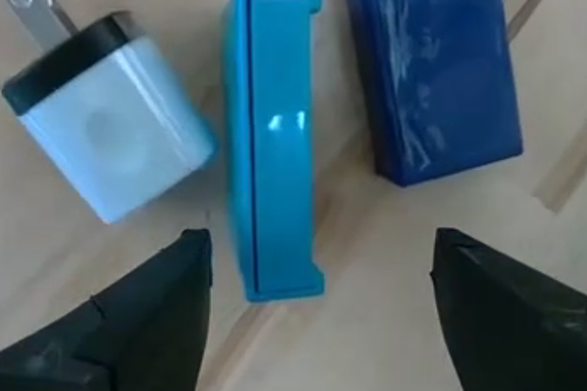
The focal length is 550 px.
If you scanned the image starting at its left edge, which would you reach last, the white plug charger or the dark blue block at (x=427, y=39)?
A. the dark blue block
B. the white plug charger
A

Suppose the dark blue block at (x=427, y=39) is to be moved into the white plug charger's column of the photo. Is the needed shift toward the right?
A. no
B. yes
A

